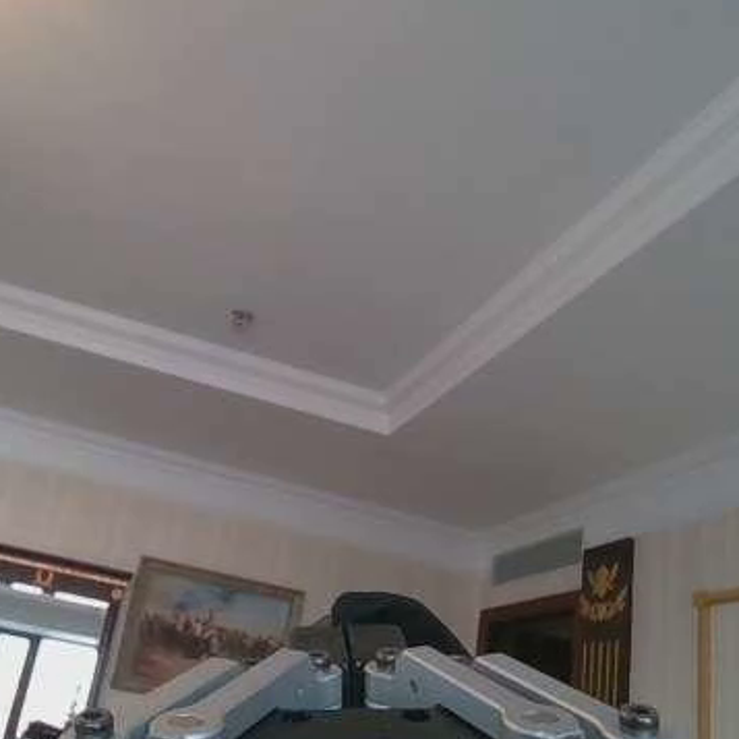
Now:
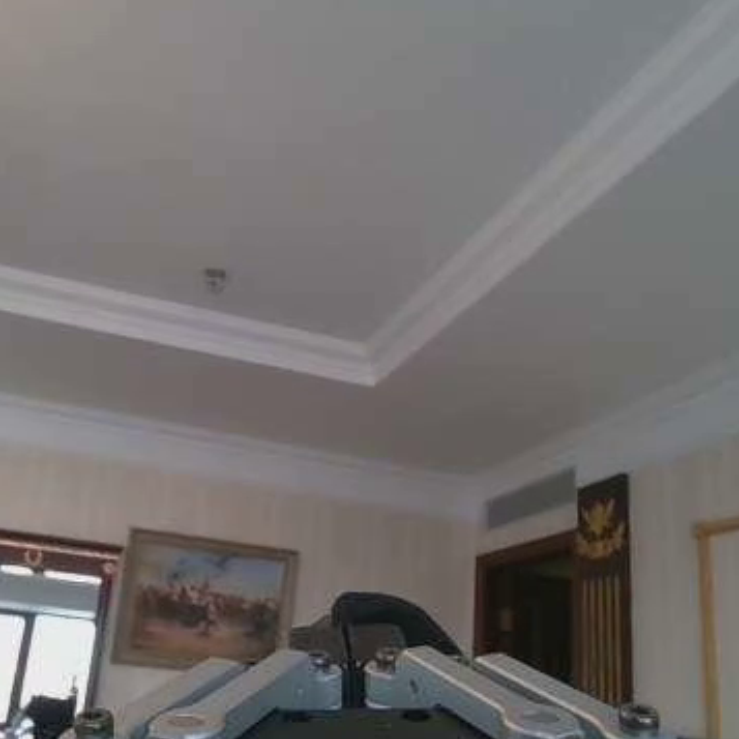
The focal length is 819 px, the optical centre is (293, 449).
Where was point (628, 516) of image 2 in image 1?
[631, 580]
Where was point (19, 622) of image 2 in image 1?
[24, 644]
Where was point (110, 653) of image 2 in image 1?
[111, 677]
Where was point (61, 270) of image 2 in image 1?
[95, 301]
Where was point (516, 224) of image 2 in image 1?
[533, 288]
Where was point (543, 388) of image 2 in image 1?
[554, 448]
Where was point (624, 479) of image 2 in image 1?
[629, 543]
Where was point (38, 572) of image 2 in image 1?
[48, 592]
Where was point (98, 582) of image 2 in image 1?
[105, 607]
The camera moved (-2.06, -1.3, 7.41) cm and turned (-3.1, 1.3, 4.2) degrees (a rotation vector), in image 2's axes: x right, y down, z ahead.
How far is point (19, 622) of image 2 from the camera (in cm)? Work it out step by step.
In image 1: (24, 644)
Lens distortion: small
Corrected for the turn = (24, 644) rotated by (3.1, -1.3, -4.2) degrees = (20, 619)
Parallax in y = 619 - 622 = -3 px, too small to triangulate
Depth ≈ 338.3 cm
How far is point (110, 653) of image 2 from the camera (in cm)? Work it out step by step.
In image 1: (111, 677)
Lens distortion: small
Corrected for the turn = (111, 677) rotated by (3.1, -1.3, -4.2) degrees = (110, 644)
Parallax in y = 644 - 653 = -9 px, too small to triangulate
Depth ≈ 349.1 cm
